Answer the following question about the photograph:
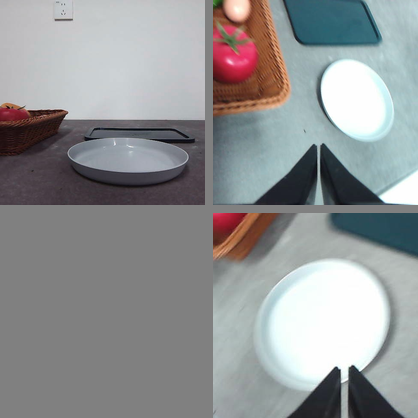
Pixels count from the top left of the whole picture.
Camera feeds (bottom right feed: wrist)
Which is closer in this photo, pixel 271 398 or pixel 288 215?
pixel 271 398

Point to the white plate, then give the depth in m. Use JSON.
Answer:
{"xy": [325, 321], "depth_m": 0.407}

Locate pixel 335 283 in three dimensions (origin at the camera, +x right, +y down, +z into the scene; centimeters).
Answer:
(2.9, -4.6, 42.4)

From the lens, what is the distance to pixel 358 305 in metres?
0.398

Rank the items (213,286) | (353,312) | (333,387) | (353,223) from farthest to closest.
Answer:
1. (213,286)
2. (353,223)
3. (353,312)
4. (333,387)

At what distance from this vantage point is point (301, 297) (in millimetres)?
437

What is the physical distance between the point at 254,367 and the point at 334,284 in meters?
0.164

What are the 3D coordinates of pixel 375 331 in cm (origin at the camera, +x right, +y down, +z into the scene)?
(7.8, 2.0, 37.3)

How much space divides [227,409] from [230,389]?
2.6cm

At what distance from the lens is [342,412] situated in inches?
14.01

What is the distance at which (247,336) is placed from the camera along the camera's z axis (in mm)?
449

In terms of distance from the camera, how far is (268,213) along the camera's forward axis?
0.492 meters

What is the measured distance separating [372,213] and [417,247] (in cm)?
9.8

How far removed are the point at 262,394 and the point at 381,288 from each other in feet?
0.700

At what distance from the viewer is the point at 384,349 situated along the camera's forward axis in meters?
0.366

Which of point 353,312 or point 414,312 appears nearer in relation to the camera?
point 414,312

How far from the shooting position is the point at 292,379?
0.384 meters

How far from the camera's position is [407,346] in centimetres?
35.7
